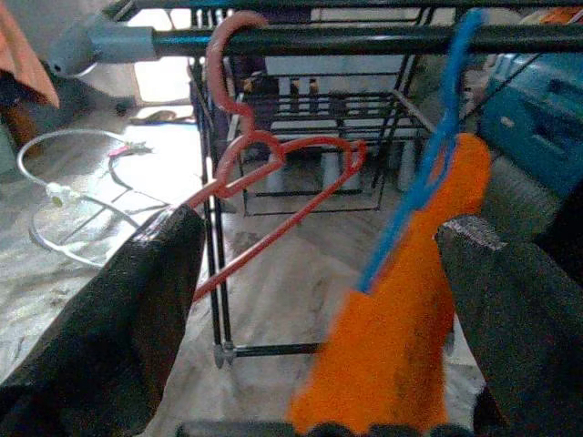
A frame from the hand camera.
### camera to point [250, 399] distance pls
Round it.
Approx. 33 inches.

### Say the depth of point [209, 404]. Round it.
Approx. 33 inches.

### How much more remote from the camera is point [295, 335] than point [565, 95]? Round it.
Approx. 8 inches.

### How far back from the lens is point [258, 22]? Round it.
Approx. 9 inches.

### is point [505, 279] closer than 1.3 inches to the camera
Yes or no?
No.

